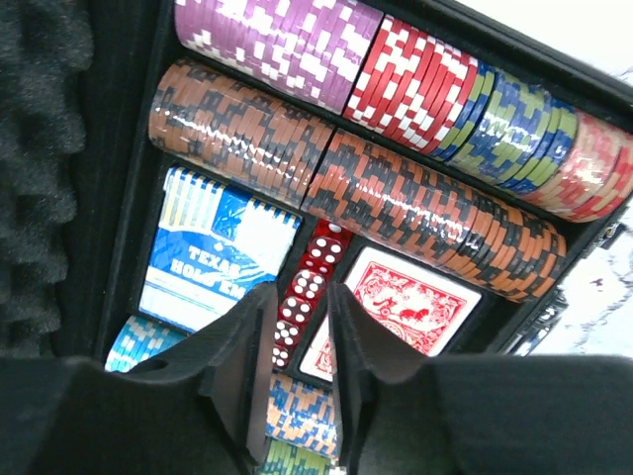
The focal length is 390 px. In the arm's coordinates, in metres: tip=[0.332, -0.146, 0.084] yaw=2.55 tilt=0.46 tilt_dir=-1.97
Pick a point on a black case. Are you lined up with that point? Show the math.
Black case: pixel (120, 185)
Going straight down, the gripper lands at: (314, 244)
Error right in the image ≈ -0.087 m
Error up in the image ≈ 0.031 m
Image right, in the arm's axes = (cos(yaw), sin(yaw)) = (cos(2.55), sin(2.55)) = (-0.830, 0.558)
Image up, in the arm's axes = (-sin(yaw), cos(yaw)) = (-0.558, -0.830)
Move = error right · image right + error up · image up = -0.087 · (-0.830, 0.558) + 0.031 · (-0.558, -0.830) = (0.055, -0.074) m
New position = tip + move = (0.332, -0.146) + (0.055, -0.074) = (0.387, -0.220) m
Distance to move = √(0.055² + (-0.074)²) = 0.092 m
Lined up (within 0.02 m)? 0.092 ≥ 0.02, so no
